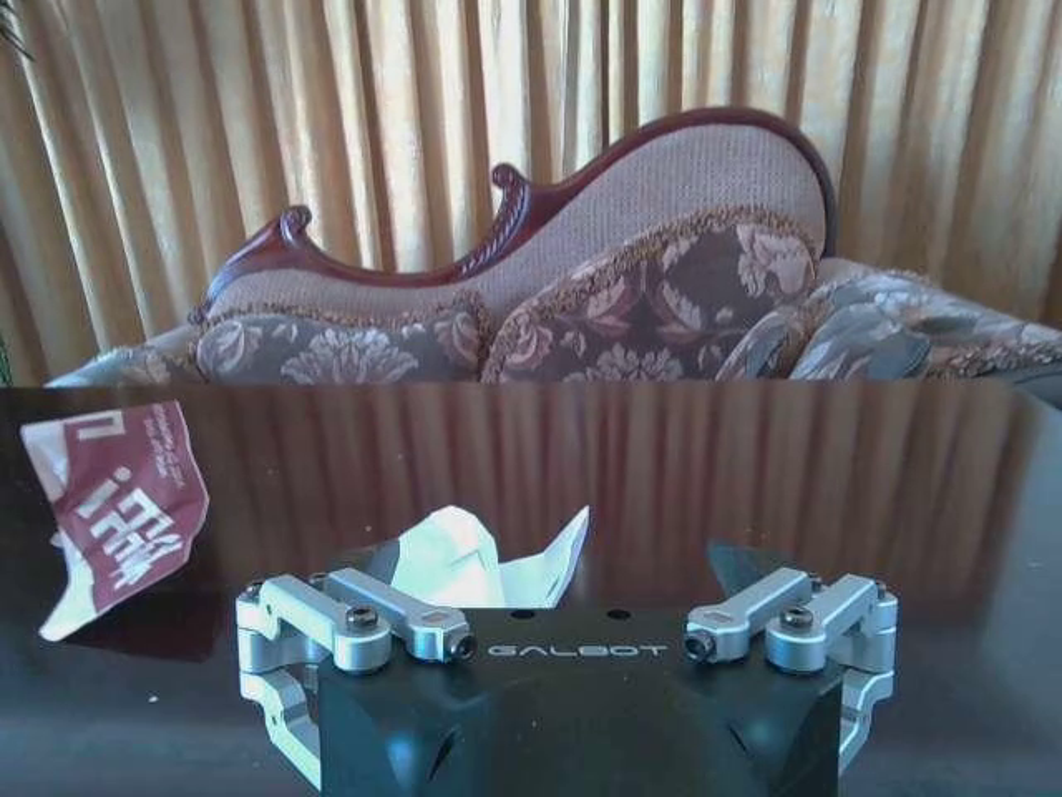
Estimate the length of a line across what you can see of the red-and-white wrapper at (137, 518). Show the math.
Actual span ≈ 6.9 cm
Endpoints: (58, 526), (204, 512)
Span in pixels = √((204 − 58)² + (526 − 512)²) = 147 px
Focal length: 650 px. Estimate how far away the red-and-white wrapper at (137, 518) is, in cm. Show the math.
Depth = focal length × actual span / span in pixels = 650 × 6.9 / 147 = 30.5 cm
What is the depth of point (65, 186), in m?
2.25
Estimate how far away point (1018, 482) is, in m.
0.36
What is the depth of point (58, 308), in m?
2.41
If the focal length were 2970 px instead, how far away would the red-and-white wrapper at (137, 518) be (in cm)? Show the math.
Depth = focal length × actual span / span in pixels = 2970 × 6.9 / 147 = 139.4 cm
